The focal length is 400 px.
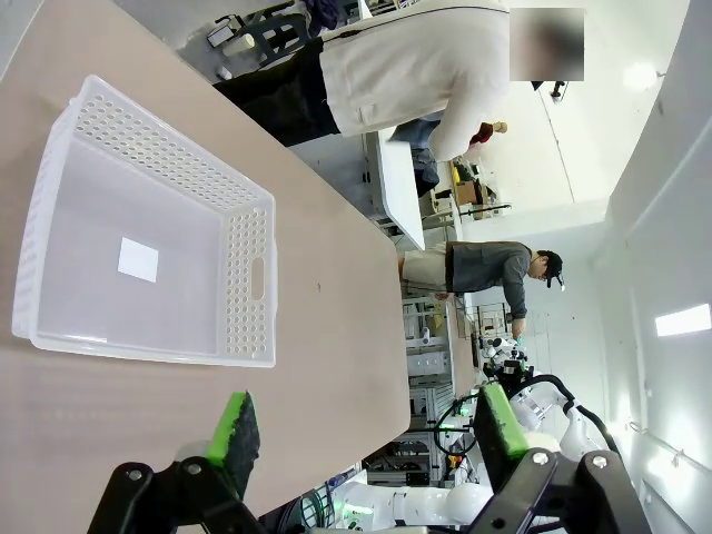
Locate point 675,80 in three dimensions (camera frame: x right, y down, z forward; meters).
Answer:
(2.345, -1.408, 2.021)

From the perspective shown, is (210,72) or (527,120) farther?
(527,120)

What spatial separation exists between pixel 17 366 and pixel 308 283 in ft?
1.651

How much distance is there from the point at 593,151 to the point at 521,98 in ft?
3.256

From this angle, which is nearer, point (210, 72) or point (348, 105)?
point (348, 105)

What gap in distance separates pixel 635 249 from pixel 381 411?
371.5cm

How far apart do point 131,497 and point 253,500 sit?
438 mm

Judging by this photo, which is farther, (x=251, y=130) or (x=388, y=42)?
(x=388, y=42)

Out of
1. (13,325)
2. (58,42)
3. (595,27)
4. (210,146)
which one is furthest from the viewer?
(595,27)

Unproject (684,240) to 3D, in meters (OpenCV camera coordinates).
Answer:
(2.560, -0.250, 2.384)

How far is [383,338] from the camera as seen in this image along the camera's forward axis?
39.41 inches

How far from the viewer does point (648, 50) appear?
2836 mm

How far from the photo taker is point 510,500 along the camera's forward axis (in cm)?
7.3

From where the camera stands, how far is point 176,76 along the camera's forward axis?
436 millimetres

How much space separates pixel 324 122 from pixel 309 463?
35.99 inches

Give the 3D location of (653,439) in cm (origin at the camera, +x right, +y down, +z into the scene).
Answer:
(277.9, 155.8, 279.1)

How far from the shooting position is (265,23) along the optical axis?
1922 millimetres

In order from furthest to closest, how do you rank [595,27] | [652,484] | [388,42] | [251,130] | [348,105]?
[595,27] > [652,484] > [348,105] > [388,42] > [251,130]

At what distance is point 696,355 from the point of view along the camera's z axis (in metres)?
2.210

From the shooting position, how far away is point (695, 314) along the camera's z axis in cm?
225.9

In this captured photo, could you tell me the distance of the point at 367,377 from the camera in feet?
2.853

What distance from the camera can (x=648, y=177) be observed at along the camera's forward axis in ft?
9.496

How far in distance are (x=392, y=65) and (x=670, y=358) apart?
338.9 cm
